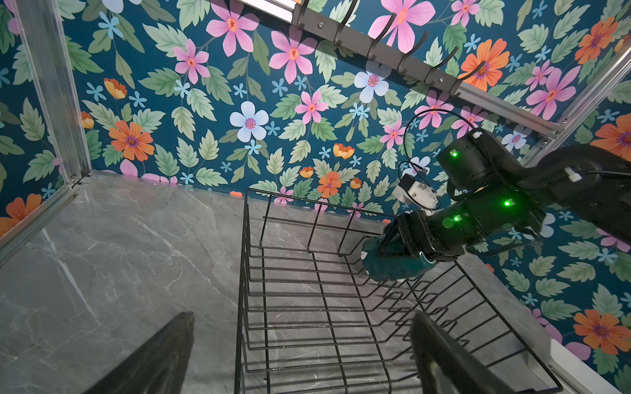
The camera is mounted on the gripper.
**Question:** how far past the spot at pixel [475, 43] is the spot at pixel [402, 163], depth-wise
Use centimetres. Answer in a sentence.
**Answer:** Depth difference is 15.7 cm.

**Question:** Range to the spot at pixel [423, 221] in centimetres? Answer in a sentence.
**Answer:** Its depth is about 33.8 cm.

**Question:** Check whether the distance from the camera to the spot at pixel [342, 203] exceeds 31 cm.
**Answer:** yes

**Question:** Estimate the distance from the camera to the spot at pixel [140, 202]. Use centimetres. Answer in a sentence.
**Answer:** It's about 46.5 cm away.

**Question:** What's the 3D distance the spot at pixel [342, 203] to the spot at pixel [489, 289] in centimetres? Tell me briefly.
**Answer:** Roughly 47.3 cm in a straight line.

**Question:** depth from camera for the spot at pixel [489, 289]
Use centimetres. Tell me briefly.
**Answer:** Estimated at 62.8 cm.

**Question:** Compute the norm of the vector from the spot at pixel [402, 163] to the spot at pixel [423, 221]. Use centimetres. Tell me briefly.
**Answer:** Roughly 35.1 cm.

